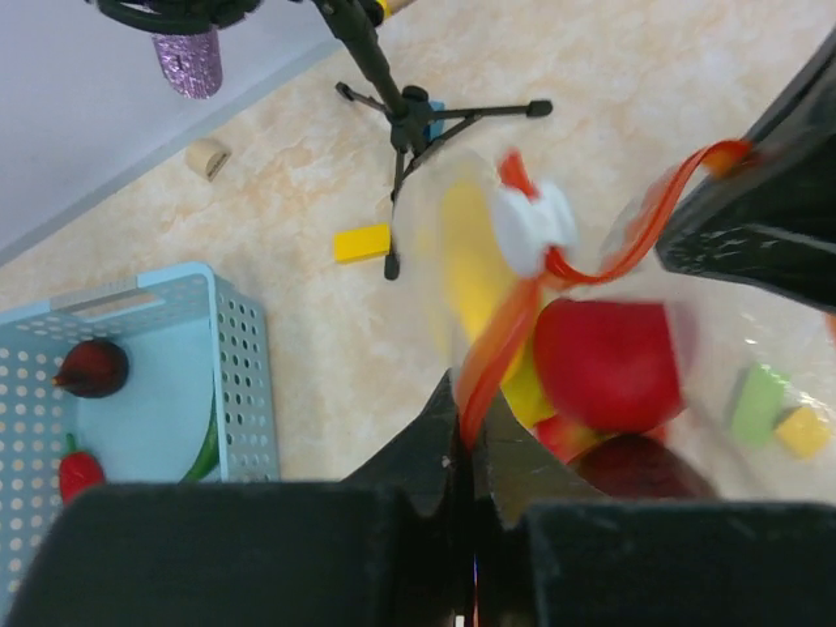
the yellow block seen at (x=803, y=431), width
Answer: approx. 30 millimeters
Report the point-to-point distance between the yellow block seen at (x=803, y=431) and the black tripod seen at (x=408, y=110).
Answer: approx. 364 millimeters
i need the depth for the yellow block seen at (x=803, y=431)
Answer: approx. 383 millimeters
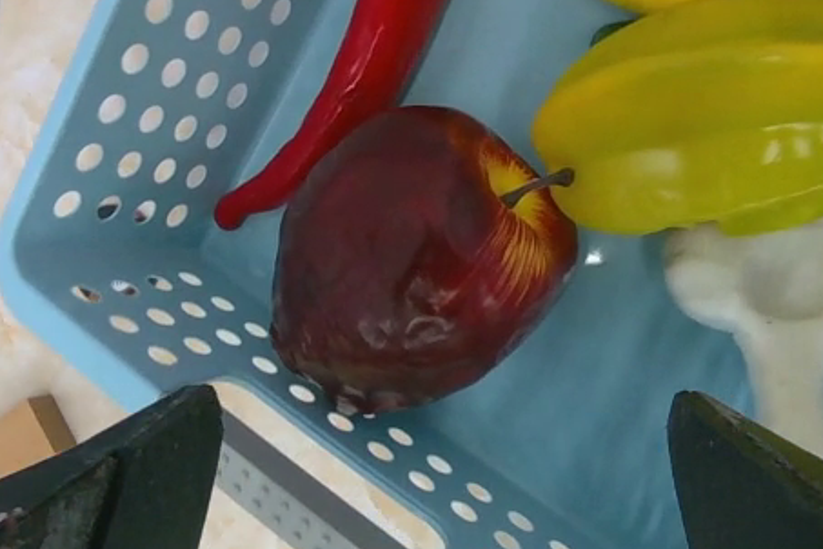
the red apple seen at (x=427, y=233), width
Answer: approx. 67 millimeters
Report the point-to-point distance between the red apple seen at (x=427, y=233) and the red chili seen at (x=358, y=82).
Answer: approx. 72 millimeters
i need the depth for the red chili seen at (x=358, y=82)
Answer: approx. 234 millimeters
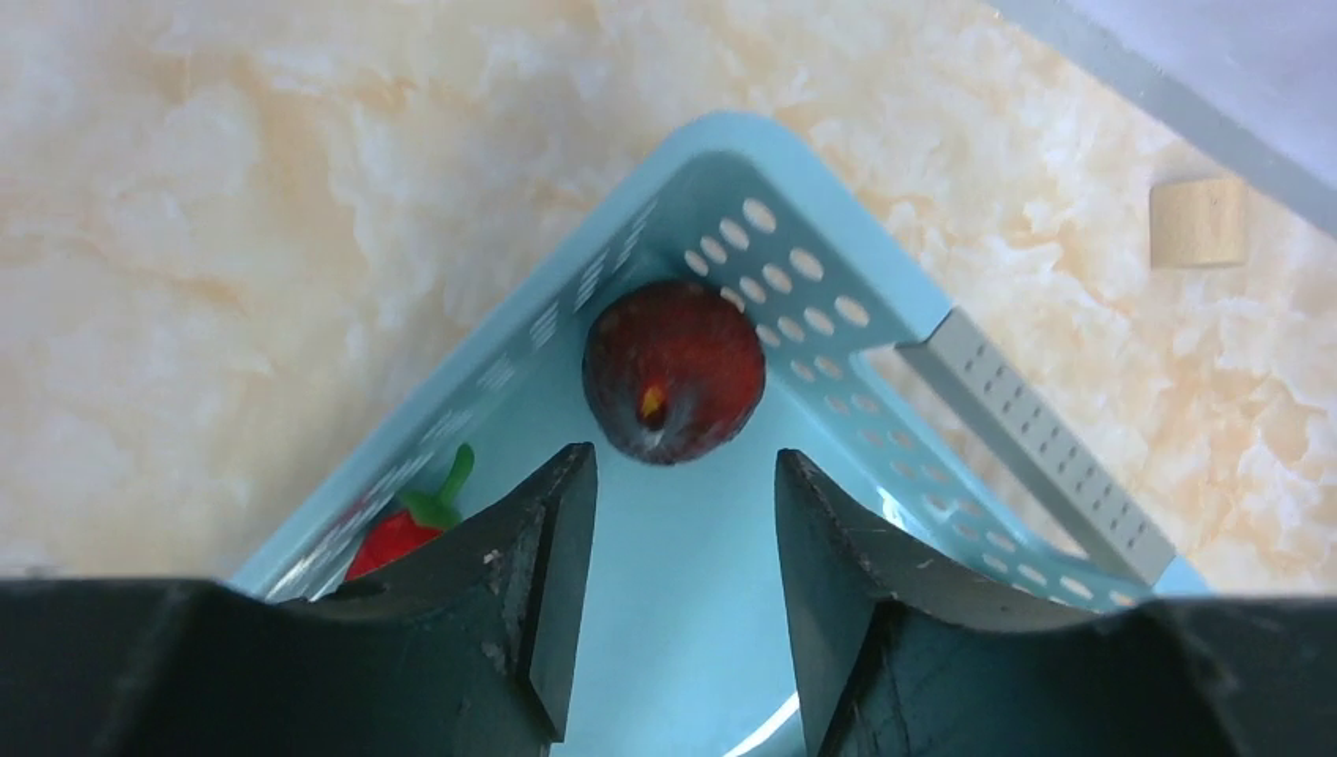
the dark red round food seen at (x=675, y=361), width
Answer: approx. 48 millimeters
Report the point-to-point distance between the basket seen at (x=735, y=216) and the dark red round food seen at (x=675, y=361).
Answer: approx. 38 millimeters
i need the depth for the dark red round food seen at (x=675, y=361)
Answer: approx. 167 millimeters
